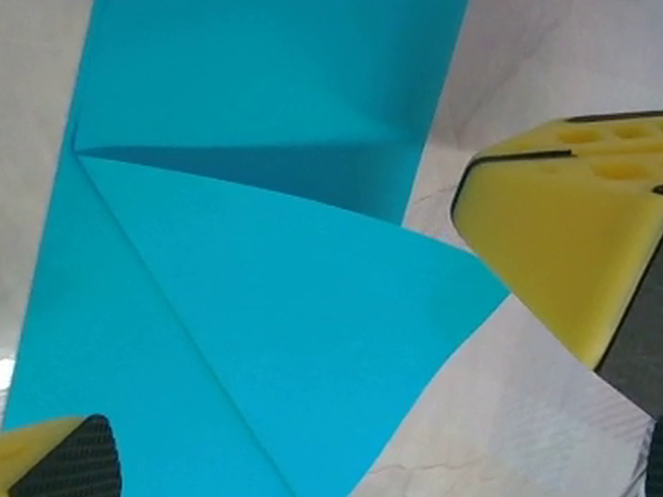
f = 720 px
Measure the sideways offset of the teal paper at pixel 235,303 from the jaws.
(A) right by 2.9 cm
(B) left by 2.9 cm
Answer: (B) left by 2.9 cm
How far ahead of your fingertips is the teal paper at pixel 235,303, counting only the way the gripper faces?
(A) 2.6 cm
(B) 5.2 cm
(C) 21.3 cm
(D) 10.6 cm
Answer: (B) 5.2 cm
